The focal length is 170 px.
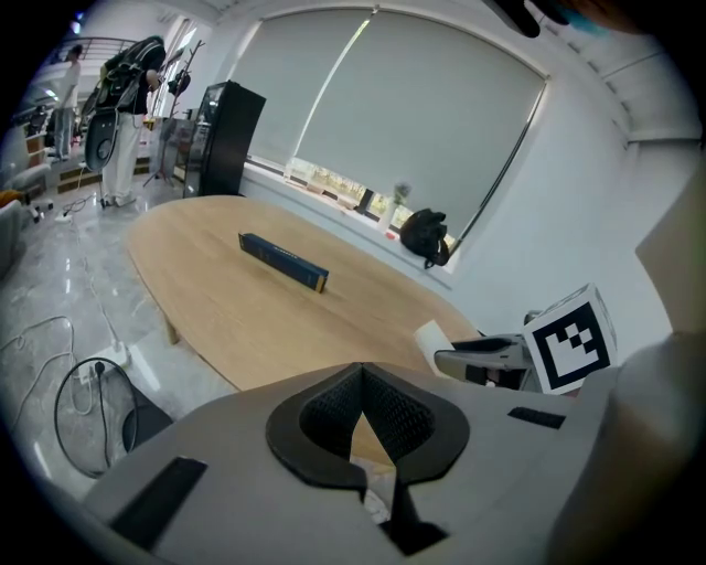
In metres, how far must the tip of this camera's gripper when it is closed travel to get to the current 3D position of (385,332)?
0.184

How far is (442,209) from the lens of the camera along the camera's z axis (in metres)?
1.224

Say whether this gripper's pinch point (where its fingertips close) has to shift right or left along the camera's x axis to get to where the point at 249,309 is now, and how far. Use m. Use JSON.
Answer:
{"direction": "left", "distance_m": 0.154}

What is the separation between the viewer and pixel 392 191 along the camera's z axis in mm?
1275

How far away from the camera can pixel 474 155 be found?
955mm

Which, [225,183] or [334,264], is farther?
[225,183]

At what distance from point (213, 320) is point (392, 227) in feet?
4.895

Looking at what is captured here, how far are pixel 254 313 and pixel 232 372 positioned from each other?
8.4 centimetres

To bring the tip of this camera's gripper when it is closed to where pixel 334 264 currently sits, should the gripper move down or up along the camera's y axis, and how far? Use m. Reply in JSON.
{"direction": "up", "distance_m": 0.096}

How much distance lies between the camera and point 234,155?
971mm

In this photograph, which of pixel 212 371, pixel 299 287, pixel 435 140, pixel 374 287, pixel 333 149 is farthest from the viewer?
pixel 333 149

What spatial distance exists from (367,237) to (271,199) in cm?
98.7

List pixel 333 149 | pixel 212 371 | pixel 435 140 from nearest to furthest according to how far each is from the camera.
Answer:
pixel 212 371 → pixel 435 140 → pixel 333 149

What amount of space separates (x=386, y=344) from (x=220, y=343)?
23.3 cm

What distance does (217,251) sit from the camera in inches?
9.87

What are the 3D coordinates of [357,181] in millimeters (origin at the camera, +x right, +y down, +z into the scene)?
(-3, -865, 1310)

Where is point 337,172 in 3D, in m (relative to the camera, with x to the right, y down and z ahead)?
(-0.188, -0.968, 1.319)

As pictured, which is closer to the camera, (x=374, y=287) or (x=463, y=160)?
(x=374, y=287)

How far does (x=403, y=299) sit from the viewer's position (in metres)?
0.418

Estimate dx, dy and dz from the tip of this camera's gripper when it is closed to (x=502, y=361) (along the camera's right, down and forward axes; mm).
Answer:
(128, 22, 9)

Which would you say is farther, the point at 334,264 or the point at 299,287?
the point at 334,264

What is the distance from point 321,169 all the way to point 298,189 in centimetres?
31.1

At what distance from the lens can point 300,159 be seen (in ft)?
4.389

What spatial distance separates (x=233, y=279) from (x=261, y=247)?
0.076m

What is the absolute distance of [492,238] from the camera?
103.1 centimetres

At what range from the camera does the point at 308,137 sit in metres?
1.226

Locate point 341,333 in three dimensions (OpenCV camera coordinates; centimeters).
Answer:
(-2.5, 7.8, 24.1)
